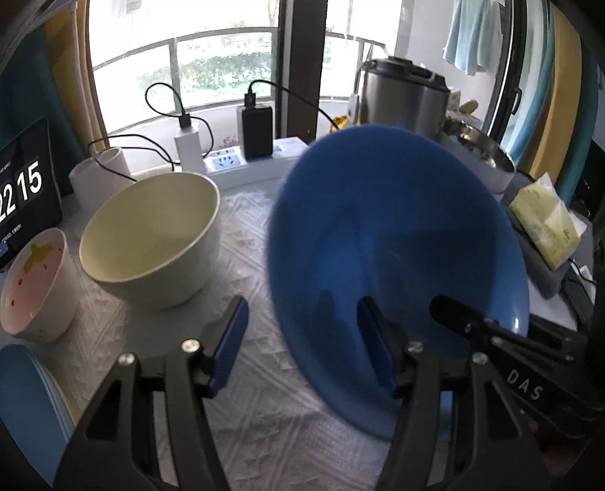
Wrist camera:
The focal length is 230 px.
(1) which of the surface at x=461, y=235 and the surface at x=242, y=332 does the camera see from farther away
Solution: surface at x=461, y=235
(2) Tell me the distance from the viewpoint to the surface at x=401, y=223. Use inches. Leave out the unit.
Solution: 6.5
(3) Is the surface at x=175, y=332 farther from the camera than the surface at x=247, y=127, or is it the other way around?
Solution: surface at x=247, y=127
